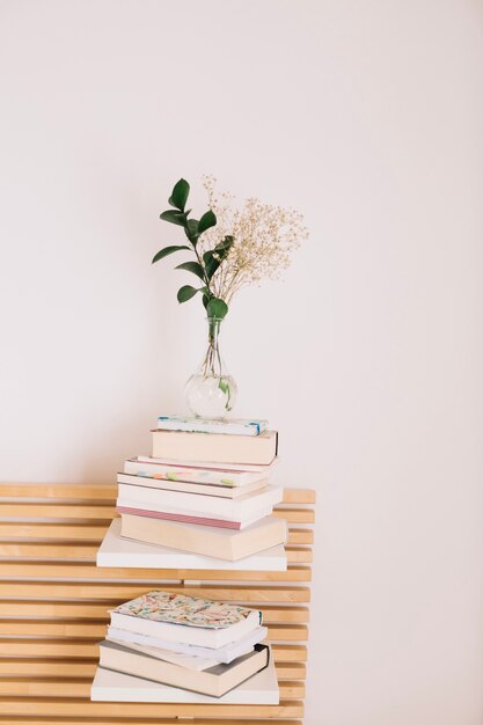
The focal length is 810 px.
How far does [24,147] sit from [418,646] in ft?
5.29

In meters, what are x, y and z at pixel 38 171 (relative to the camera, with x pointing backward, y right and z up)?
(-2.04, -0.51, 0.48)

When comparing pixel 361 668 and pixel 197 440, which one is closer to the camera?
pixel 197 440

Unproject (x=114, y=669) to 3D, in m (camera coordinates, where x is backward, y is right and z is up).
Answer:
(-1.68, -0.26, -0.64)

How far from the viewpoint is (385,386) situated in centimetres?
207

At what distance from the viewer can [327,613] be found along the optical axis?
6.73ft

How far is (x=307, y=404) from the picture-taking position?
206 cm

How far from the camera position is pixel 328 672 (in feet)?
6.72

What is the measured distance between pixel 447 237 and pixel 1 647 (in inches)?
59.0

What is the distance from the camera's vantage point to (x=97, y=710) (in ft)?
6.15

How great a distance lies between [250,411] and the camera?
2.05 m

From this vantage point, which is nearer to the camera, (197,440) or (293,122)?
(197,440)

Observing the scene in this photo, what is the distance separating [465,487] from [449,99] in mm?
1000

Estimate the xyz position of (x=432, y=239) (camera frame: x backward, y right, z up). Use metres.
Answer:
(-2.08, 0.49, 0.32)

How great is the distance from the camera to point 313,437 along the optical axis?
2061mm

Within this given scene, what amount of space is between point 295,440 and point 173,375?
353 millimetres

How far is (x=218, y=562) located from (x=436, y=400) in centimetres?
78

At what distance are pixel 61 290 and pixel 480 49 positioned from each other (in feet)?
4.06

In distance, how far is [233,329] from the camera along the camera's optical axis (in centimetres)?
205

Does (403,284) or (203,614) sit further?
(403,284)

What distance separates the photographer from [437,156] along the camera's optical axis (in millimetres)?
2084
